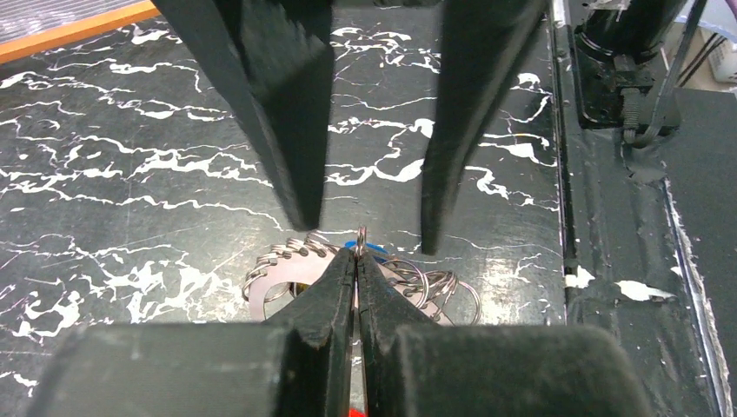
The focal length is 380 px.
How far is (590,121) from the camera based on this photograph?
11.39 inches

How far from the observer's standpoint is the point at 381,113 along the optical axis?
0.32 metres

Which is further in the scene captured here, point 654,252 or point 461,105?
point 654,252

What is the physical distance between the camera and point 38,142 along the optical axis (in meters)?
0.33

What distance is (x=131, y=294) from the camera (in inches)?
9.92

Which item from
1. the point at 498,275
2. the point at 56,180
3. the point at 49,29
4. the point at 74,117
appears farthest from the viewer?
the point at 49,29

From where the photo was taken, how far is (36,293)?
259mm

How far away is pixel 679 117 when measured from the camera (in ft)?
0.92

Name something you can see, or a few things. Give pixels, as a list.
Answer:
- thin silver keyring (362,233)
- flat metal plate (279,291)

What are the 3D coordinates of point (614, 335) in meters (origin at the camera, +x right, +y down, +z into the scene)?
(0.148, 0.072, 0.217)

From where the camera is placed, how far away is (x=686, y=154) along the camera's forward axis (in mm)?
269

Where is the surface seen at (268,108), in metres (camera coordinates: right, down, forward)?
(-0.024, -0.027, 0.096)

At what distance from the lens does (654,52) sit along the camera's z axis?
0.31 m

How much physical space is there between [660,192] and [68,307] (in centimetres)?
41.5

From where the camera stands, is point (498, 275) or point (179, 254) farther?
point (179, 254)

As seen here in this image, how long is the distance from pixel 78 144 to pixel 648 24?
48.2 centimetres

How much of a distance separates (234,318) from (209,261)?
0.152 ft

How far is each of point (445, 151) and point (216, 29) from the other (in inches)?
2.27
